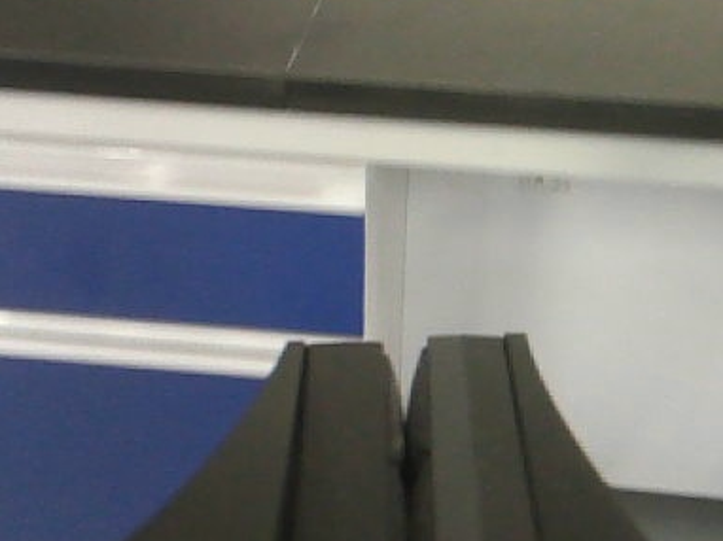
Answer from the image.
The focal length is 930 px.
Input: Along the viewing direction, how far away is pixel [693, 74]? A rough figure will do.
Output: 52 cm
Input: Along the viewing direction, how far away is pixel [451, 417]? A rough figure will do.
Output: 10 cm
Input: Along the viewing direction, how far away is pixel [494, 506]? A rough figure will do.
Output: 9 cm
